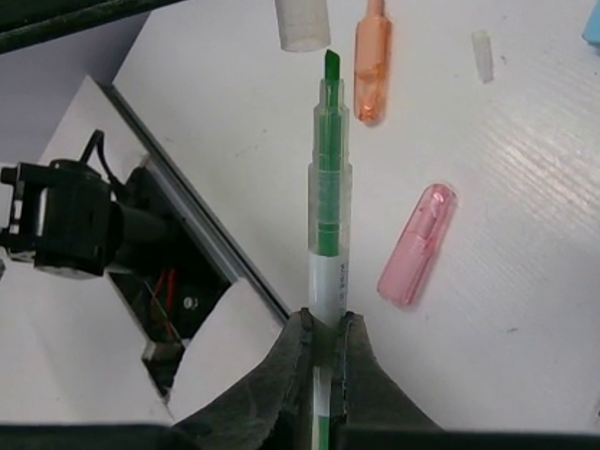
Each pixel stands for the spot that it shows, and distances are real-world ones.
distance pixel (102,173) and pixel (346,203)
About 579 millimetres.
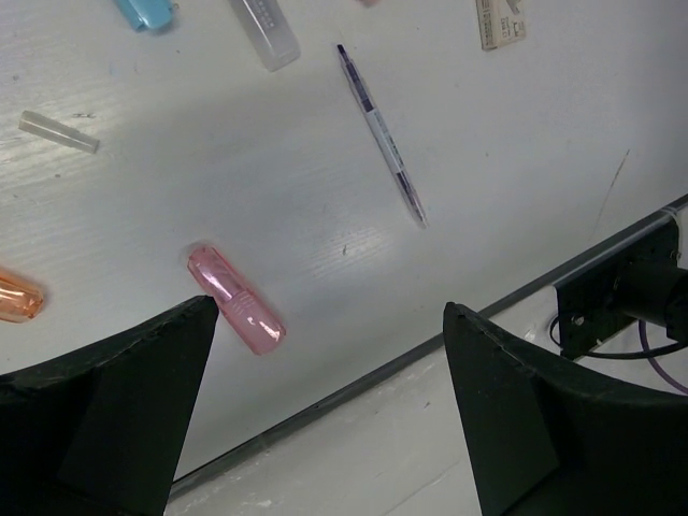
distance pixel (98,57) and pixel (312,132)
About 124 millimetres.
